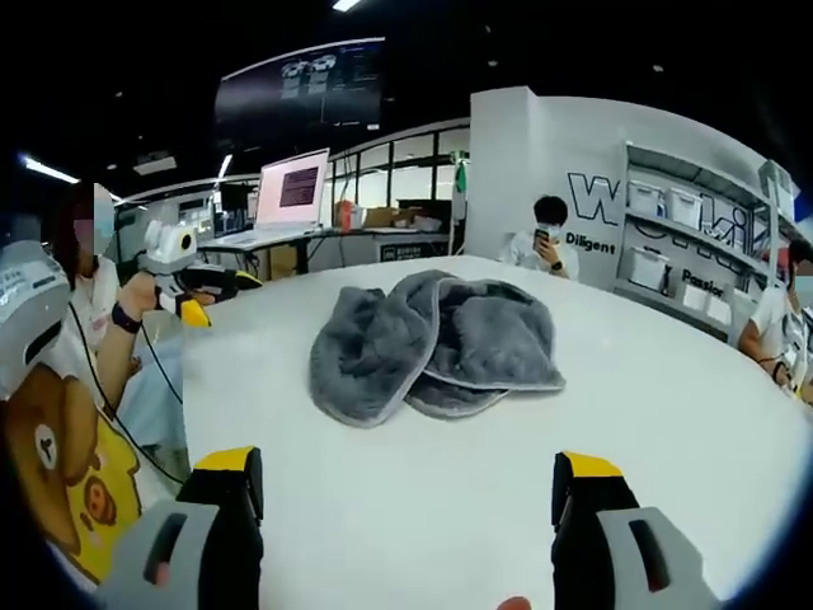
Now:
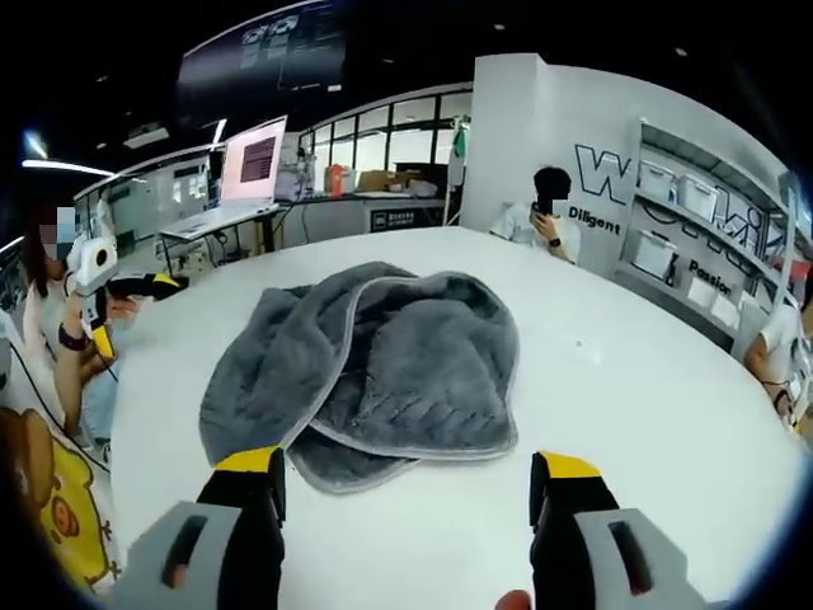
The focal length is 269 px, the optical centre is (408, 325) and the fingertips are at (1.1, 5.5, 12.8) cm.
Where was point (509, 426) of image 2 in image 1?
[557, 373]
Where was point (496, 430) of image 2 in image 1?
[550, 374]
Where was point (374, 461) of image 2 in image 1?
[476, 394]
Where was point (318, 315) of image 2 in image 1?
[407, 301]
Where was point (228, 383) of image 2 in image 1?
[328, 354]
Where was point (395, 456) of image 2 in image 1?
[491, 389]
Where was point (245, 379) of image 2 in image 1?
[344, 351]
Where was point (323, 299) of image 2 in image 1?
[407, 290]
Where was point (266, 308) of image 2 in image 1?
[349, 301]
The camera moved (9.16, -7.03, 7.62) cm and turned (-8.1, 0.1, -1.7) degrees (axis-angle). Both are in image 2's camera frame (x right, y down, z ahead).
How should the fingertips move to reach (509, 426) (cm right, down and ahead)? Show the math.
Same point in image 1: (557, 373)
Lens distortion: significant, but it mostly cancels in the depth
Without the rotation = (557, 373) rotated by (8.1, -0.1, 1.7) degrees = (553, 339)
Disparity in y = 339 - 426 = -87 px
Pixels from centre = 339 - 325 = 14 px
Depth = (focal length · move down - pixels from centre · move ahead) / disparity = (269 · (-7.03) - 14 · 7.62) / (-87) = (-1891.07 - 106.68) / (-87) = -1997.75 / (-87) = 23.0 cm
Right of the camera ≈ 9.6 cm
Down from the camera ≈ 9.6 cm
Offset = (right, down, depth) - fingertips = (9.6, 9.6, 23.0) - (1.1, 5.5, 12.8) = (8.5, 4.1, 10.2) cm
Would closing now pinch that exact spot? no
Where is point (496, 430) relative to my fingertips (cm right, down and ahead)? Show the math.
Same point in image 1: (550, 374)
Lens distortion: significant, but it mostly cancels in the depth
Without the rotation = (550, 374) rotated by (8.1, -0.1, 1.7) degrees = (546, 340)
Disparity in y = 340 - 430 = -90 px
Pixels from centre = 340 - 325 = 15 px
Depth = (focal length · move down - pixels from centre · move ahead) / disparity = (269 · (-7.03) - 15 · 7.62) / (-90) = (-1891.07 - 114.3) / (-90) = -2005.37 / (-90) = 22.3 cm
Right of the camera ≈ 7.9 cm
Down from the camera ≈ 9.5 cm
Offset = (right, down, depth) - fingertips = (7.9, 9.5, 22.3) - (1.1, 5.5, 12.8) = (6.8, 4.0, 9.5) cm
Would closing now pinch that exact spot? no
